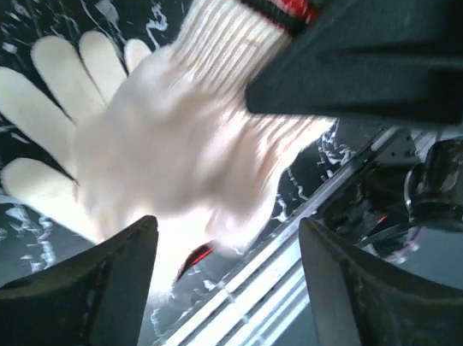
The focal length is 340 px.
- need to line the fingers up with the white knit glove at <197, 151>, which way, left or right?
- It's left for the white knit glove at <197, 151>.
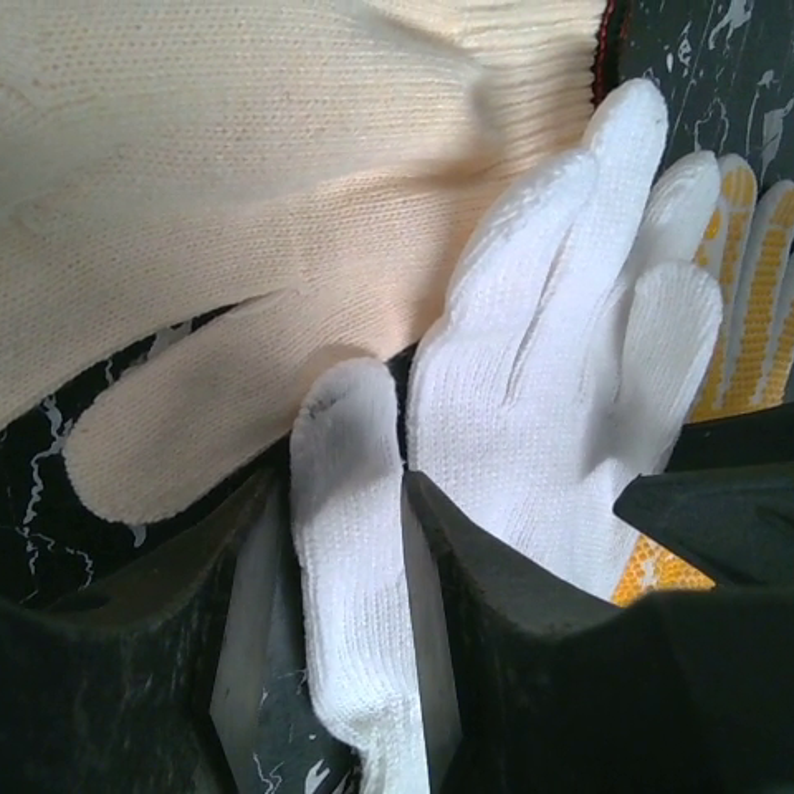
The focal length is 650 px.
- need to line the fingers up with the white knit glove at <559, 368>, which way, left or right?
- It's right for the white knit glove at <559, 368>.
